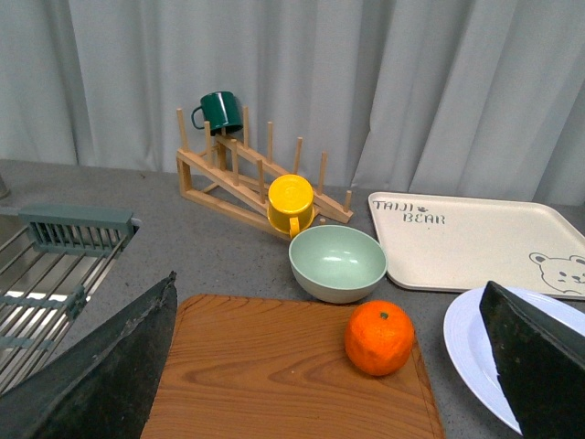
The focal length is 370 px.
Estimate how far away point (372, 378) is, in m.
0.401
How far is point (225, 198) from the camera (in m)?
0.731
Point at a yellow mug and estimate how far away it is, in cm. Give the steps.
Location: (291, 212)
Opposite edges: (290, 174), (290, 237)
Span in pixels = 237 - 174 = 63 px
True span ≈ 9.5 cm
Depth = focal length × true span / span in pixels = 370 × 9.5 / 63 = 55.8 cm
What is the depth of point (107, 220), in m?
0.638
